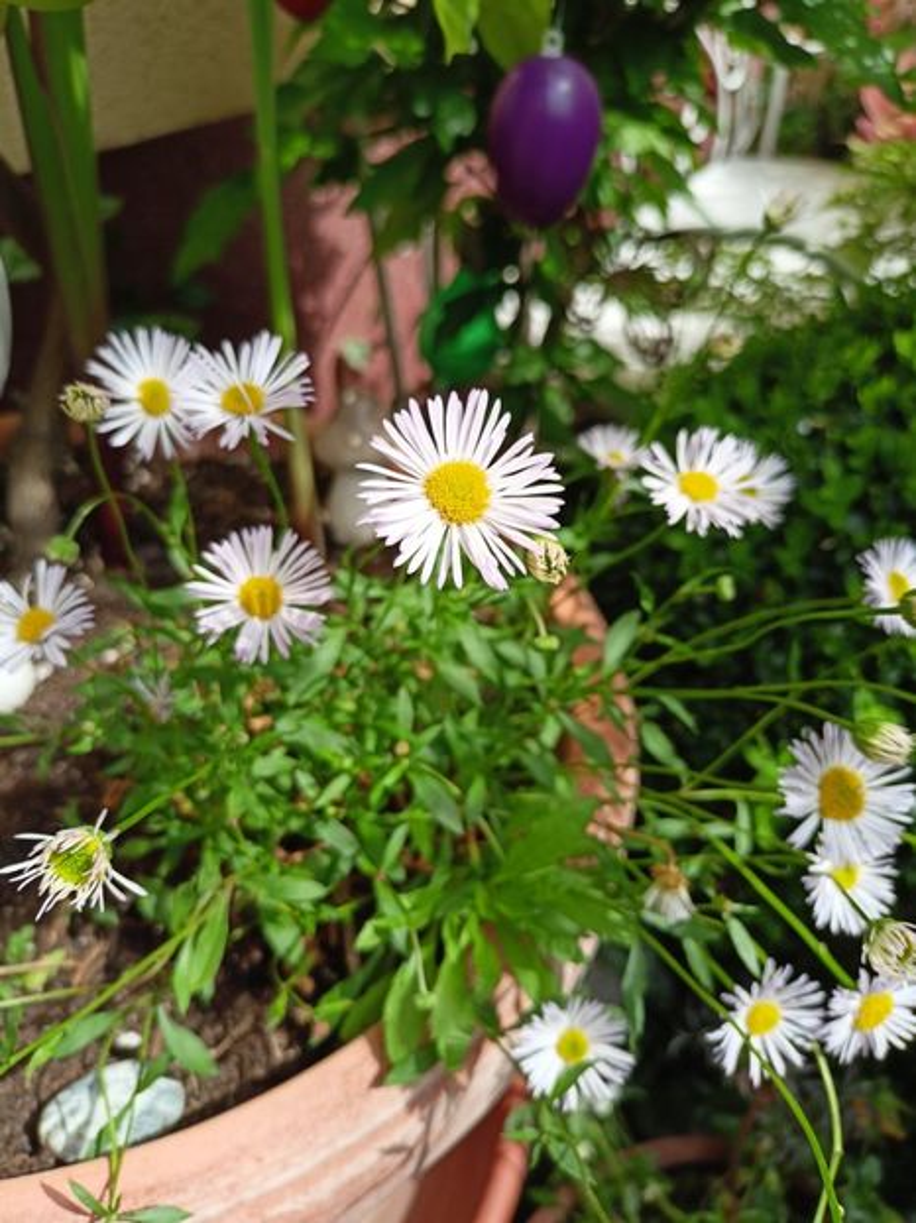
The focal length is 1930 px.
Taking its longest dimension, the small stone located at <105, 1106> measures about 2.9 centimeters.
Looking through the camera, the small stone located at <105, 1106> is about 34.6 centimeters away.
